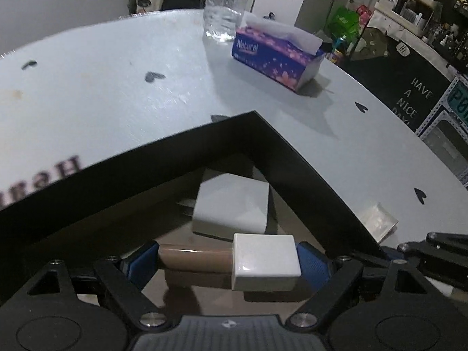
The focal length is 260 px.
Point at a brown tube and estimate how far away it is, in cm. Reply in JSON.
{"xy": [194, 259], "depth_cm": 13.0}
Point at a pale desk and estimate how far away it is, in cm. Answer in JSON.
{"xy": [99, 86], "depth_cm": 26.7}
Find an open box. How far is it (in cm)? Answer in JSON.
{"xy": [147, 172], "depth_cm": 15.9}
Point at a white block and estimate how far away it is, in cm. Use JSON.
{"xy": [232, 206], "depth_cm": 17.3}
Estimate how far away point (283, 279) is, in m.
0.12
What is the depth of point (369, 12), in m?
1.16
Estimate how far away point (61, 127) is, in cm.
21.9
